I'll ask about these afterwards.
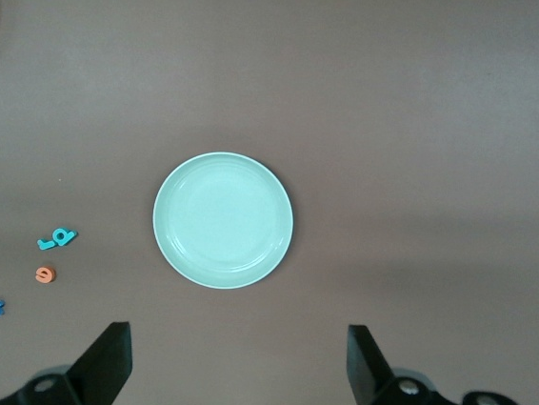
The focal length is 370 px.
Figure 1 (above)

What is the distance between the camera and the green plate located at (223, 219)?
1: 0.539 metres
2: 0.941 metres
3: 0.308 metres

1

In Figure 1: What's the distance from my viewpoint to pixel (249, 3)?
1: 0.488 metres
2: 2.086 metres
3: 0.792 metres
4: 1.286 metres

1

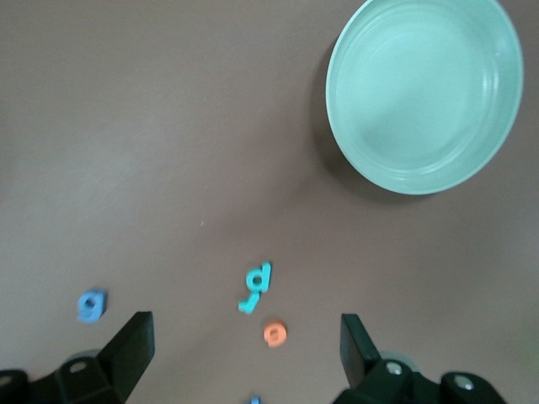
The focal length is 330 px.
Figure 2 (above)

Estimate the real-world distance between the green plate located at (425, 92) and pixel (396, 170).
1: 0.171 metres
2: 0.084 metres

2

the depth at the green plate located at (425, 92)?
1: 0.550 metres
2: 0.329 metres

2

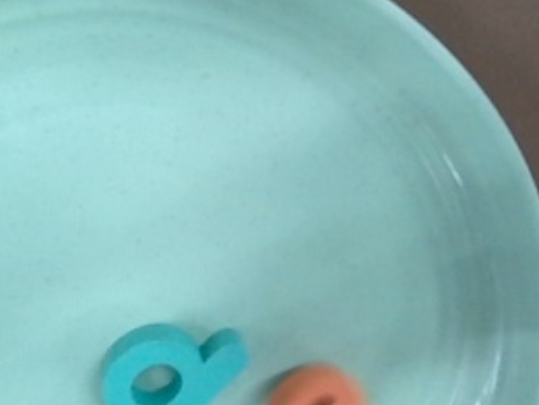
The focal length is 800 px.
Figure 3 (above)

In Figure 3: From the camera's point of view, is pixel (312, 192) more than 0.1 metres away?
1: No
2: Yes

2

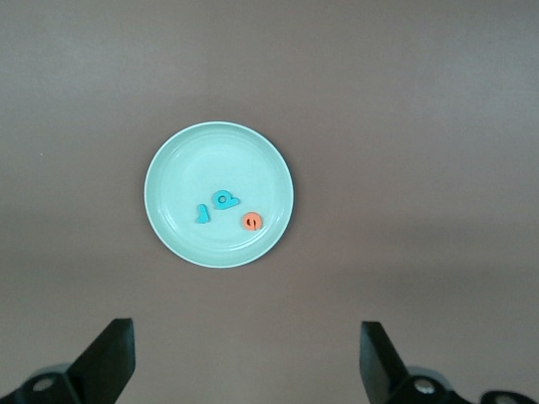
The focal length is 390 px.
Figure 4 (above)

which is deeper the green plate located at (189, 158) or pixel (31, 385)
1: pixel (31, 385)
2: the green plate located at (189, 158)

2

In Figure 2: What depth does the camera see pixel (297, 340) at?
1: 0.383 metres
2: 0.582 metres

1

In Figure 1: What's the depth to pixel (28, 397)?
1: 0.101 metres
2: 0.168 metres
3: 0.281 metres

1

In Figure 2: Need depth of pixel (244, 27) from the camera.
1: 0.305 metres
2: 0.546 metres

1

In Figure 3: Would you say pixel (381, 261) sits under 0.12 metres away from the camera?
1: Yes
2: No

2

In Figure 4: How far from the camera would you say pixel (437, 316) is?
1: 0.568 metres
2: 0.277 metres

1

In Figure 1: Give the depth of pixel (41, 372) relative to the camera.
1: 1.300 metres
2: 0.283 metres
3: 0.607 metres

3

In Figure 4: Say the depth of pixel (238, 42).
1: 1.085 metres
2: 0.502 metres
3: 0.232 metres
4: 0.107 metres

2

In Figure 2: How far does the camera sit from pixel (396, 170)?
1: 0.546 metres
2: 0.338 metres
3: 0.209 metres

2

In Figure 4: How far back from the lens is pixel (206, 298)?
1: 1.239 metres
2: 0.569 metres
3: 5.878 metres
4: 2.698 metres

2

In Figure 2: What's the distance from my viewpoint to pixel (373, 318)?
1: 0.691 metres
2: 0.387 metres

2

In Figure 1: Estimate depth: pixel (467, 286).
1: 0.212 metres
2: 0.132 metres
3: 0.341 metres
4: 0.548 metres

4

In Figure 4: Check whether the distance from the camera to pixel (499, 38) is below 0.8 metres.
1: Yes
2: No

1

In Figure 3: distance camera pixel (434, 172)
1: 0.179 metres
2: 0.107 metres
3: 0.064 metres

1

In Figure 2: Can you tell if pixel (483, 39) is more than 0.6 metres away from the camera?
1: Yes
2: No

2

